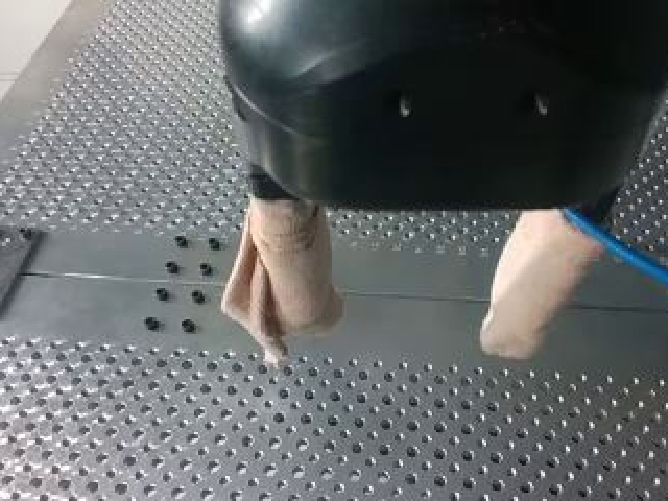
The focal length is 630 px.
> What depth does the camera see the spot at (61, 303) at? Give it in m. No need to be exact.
~0.55 meters
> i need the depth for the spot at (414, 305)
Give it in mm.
~534 millimeters
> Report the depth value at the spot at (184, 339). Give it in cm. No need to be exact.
~52 centimeters
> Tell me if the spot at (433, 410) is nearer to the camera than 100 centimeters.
yes
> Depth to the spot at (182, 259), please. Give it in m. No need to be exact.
~0.58 meters
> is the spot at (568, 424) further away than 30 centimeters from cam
yes
